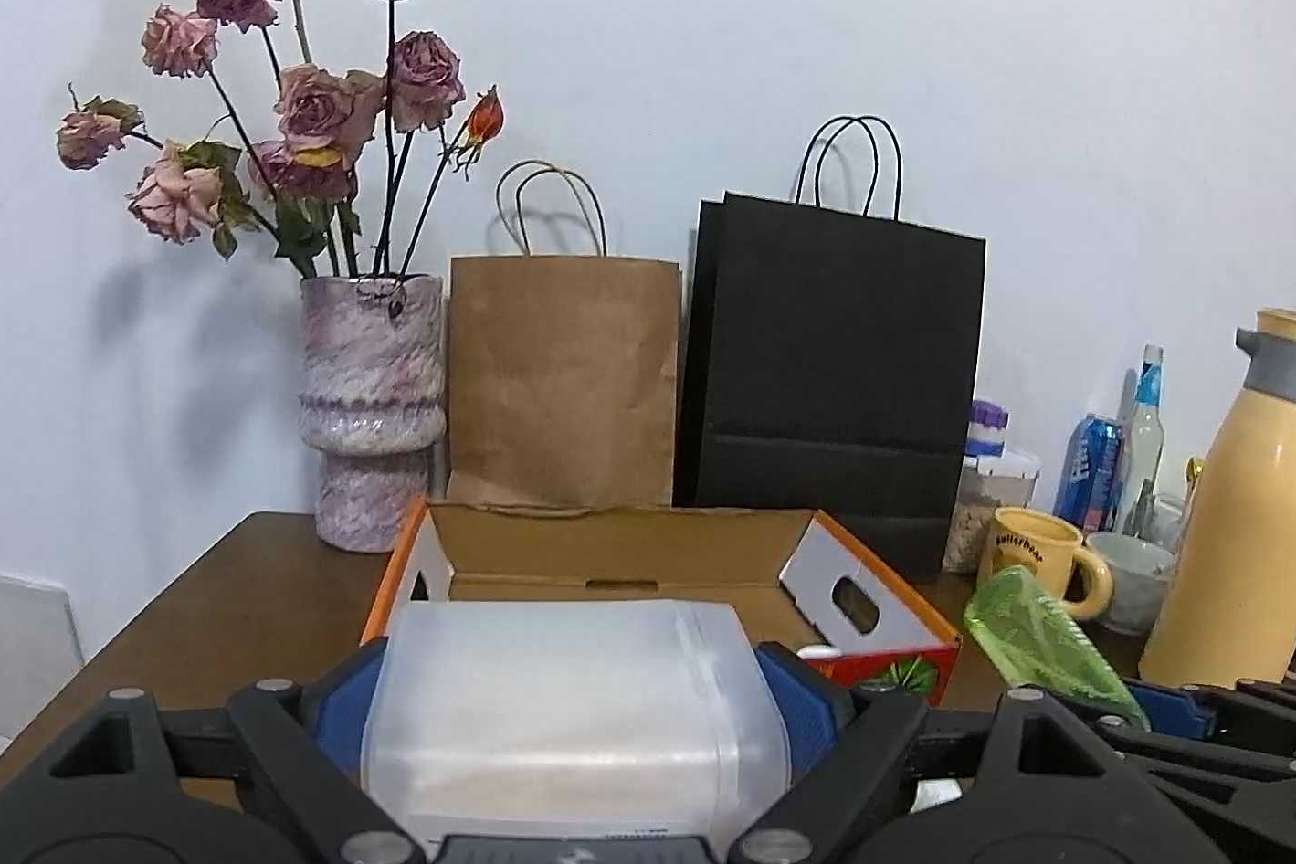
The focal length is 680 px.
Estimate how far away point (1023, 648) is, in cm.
19.2
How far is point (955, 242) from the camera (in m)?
0.509
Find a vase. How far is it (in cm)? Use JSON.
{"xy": [372, 398], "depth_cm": 53.2}
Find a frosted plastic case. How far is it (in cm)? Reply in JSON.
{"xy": [514, 720], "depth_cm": 10.4}
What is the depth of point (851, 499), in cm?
57.1
